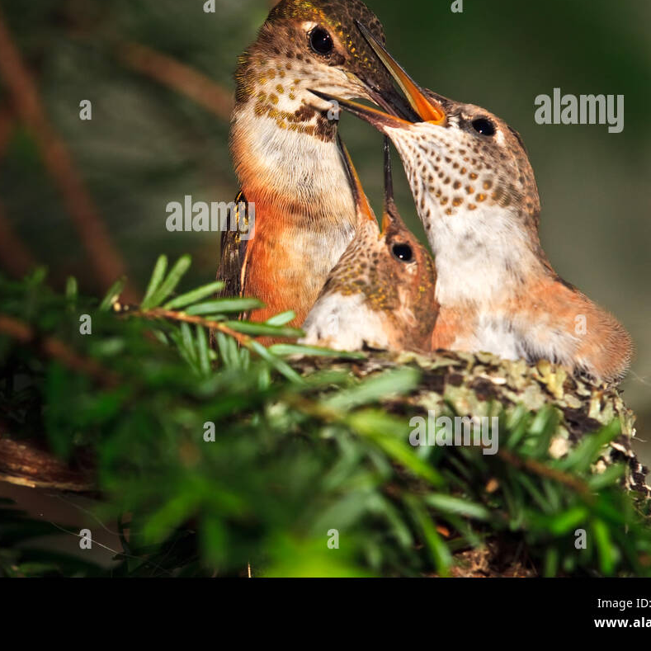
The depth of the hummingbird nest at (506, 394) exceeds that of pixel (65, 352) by 4.3 centimetres.
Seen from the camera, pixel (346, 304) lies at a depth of 17.1 centimetres.
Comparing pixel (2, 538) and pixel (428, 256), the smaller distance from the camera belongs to pixel (2, 538).
